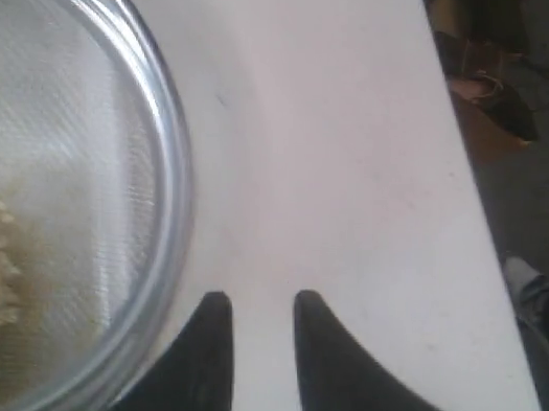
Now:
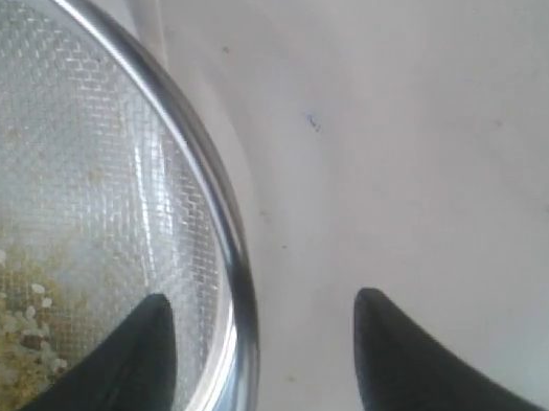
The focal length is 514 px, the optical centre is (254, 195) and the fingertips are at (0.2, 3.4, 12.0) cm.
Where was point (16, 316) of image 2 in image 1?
out of view
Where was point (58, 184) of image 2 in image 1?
[23, 125]
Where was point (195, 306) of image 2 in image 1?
[131, 230]
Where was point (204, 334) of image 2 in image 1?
[140, 257]
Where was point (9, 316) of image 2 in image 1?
out of view
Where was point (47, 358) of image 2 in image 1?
[2, 265]
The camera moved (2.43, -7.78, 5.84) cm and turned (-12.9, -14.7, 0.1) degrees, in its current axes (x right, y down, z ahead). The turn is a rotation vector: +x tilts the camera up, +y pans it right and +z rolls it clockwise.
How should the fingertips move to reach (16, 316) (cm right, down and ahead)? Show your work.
In image 1: out of view, so can't triangulate
Depth by eye: about 17.4 cm
Right of the camera = (x - centre x) * depth / focal length = (16 - 254) * 17.4 / 514 = -8.1 cm
Down from the camera = (y - centre y) * depth / focal length = (316 - 195) * 17.4 / 514 = 4.1 cm
Offset = (right, down, depth) - fingertips = (-8.1, 4.1, 17.4) - (0.2, 3.4, 12.0) = (-8.3, 0.7, 5.4) cm
Between the fingers? no
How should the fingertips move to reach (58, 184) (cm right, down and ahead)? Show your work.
In image 1: (23, 125)
Lens distortion: small
Without the rotation = (23, 125) rotated by (12.9, 14.7, -0.1) degrees = (160, 12)
Shift in y = 12 - 184 = -172 px
Pixels from centre = 12 - 195 = -183 px
Depth = (focal length * move down - pixels from centre * move ahead) / shift = (514 * (-7.78) - (-183) * 5.84) / (-172) = (-3998.92 - (-1068.72)) / (-172) = -2930.2 / (-172) = 17.0 cm
Right of the camera = (x - centre x) * depth / focal length = (58 - 254) * 17.0 / 514 = -6.5 cm
Down from the camera = (y - centre y) * depth / focal length = (184 - 195) * 17.0 / 514 = -0.4 cm
Offset = (right, down, depth) - fingertips = (-6.5, -0.4, 17.0) - (0.2, 3.4, 12.0) = (-6.7, -3.8, 5.0) cm
Between the fingers? no
